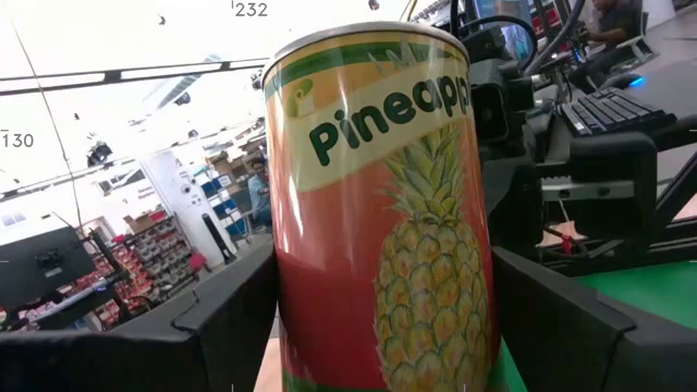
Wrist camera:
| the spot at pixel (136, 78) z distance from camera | 3.0 m |
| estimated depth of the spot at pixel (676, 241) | 0.5 m |
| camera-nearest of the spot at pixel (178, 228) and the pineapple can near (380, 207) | the pineapple can near (380, 207) |
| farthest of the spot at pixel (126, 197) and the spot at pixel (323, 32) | the spot at pixel (126, 197) |
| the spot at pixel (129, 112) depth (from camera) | 4.7 m |
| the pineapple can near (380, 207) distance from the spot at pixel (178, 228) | 6.0 m |
